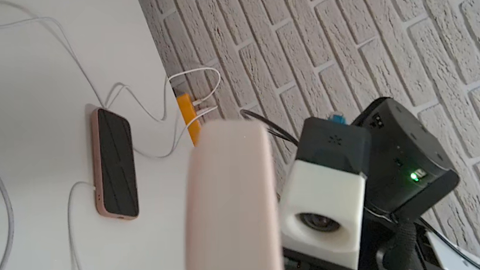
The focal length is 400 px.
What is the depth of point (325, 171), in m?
0.174
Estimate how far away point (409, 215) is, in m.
0.267
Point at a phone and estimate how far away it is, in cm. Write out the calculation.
Pixel: (116, 177)
Endpoints: (110, 111), (118, 217)
Span in the image = sqrt((118 - 110)^2 + (217 - 111)^2) = 106 px
True span: about 14.3 cm
Distance = focal length * true span / span in the image = 400 * 14.3 / 106 = 54.0 cm
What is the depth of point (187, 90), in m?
0.884
